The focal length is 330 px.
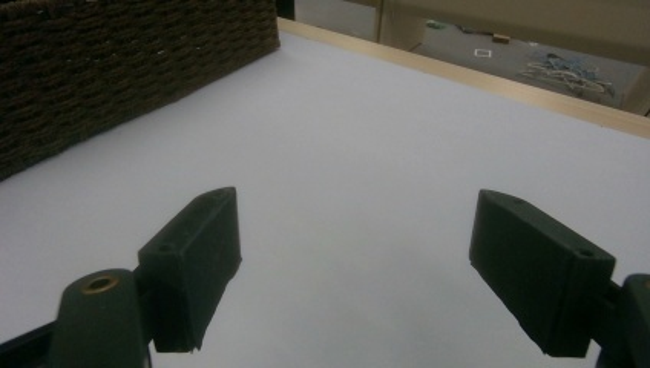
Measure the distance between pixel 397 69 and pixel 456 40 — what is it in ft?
6.38

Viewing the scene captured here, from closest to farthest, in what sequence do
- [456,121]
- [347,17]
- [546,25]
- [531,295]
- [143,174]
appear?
[531,295] → [143,174] → [456,121] → [546,25] → [347,17]

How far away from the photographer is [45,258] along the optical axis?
226mm

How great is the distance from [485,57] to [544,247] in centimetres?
215.9

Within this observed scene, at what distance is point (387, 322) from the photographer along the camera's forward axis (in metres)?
0.19

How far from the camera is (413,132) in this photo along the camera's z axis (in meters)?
0.33

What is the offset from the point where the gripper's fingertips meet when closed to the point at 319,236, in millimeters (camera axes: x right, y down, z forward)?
(-12, 31, 127)

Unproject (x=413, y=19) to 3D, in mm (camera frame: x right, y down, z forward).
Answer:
(494, -919, 1849)

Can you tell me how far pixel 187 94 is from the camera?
1.264 feet

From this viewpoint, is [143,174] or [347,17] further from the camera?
[347,17]

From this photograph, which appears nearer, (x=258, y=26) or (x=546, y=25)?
(x=258, y=26)

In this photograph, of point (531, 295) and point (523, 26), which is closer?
point (531, 295)

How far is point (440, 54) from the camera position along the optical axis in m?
1.94

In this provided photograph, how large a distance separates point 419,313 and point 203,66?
1.145ft

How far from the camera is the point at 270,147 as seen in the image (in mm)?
314

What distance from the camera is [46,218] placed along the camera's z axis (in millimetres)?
253

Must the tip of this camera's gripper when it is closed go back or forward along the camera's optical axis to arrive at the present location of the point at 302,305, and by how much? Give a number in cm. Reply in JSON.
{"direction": "forward", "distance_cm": 9.0}

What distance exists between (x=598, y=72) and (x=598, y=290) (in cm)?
222.6

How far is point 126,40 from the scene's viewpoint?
1.029 feet

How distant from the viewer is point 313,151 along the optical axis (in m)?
0.31

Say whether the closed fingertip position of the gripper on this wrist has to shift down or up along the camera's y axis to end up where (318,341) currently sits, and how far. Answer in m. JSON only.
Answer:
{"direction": "down", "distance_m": 0.082}

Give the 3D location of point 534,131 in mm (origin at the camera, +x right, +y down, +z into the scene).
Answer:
(211, -53, 332)

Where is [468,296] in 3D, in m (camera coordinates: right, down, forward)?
(0.089, 0.070, 0.205)

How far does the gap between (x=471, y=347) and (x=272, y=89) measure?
12.83 inches

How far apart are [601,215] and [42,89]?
1.513 ft

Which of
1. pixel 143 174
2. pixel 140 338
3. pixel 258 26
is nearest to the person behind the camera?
pixel 140 338

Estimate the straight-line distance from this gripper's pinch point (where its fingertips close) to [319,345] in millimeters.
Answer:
111
